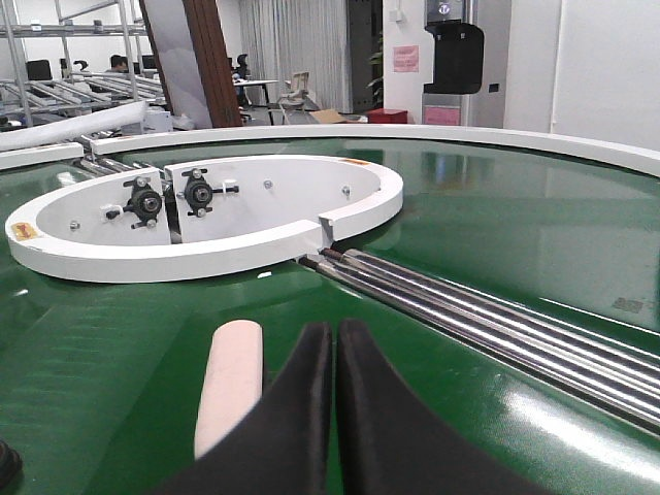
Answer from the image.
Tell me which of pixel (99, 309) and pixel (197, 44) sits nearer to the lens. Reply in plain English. Looks like pixel (99, 309).
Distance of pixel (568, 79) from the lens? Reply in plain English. Maybe 3.40m.
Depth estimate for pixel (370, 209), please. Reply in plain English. Roughly 0.74m from the viewpoint.
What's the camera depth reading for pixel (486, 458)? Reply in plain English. The depth is 0.06m.
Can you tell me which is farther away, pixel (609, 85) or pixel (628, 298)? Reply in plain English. I'd go with pixel (609, 85).
